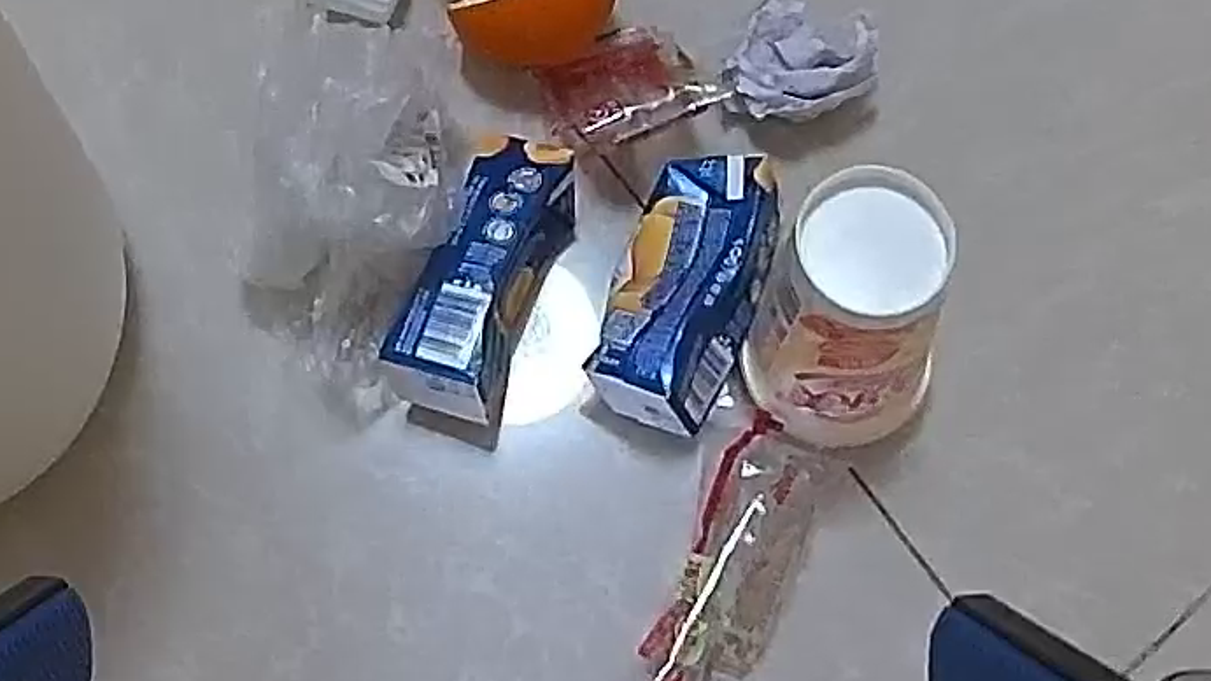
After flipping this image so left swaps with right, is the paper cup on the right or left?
left
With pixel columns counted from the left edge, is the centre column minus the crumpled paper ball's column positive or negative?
negative
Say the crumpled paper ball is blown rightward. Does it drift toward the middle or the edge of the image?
the edge
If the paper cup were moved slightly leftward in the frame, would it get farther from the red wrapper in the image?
no
